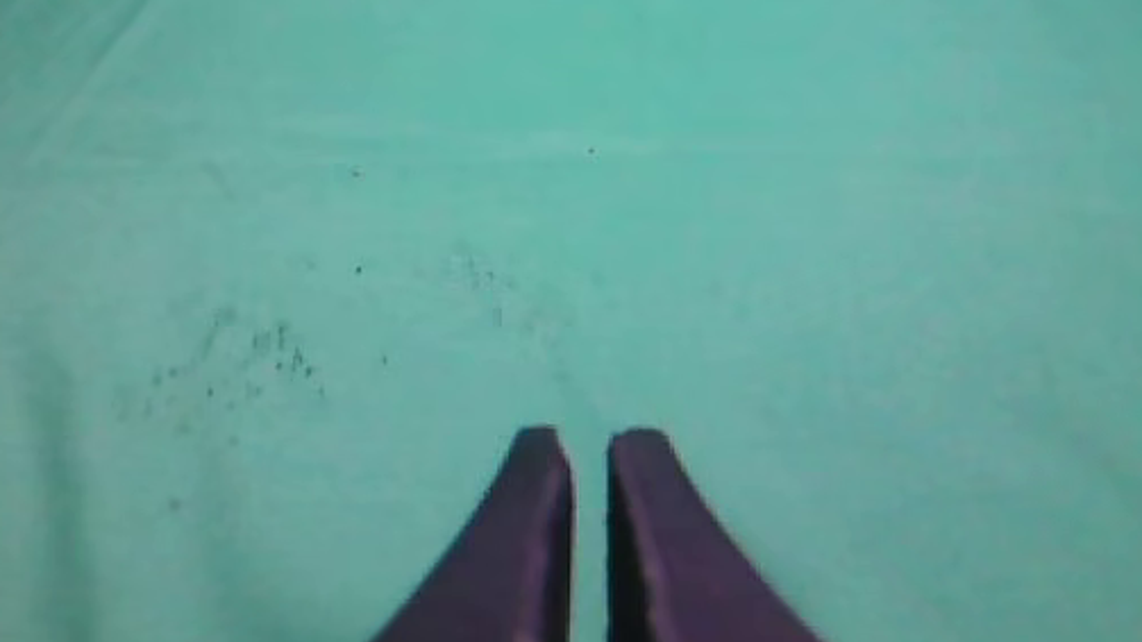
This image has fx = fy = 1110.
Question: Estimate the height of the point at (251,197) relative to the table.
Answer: Its height is 0.0 cm.

